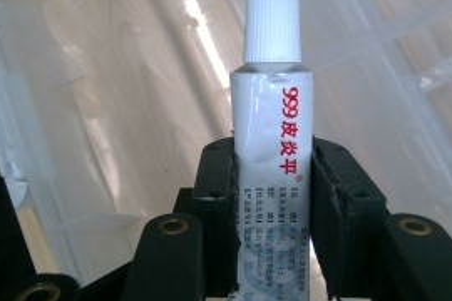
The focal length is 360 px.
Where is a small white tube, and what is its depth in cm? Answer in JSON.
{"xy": [272, 82], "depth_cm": 9.1}
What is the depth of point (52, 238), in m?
0.26
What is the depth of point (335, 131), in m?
0.28
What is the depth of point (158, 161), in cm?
27.1
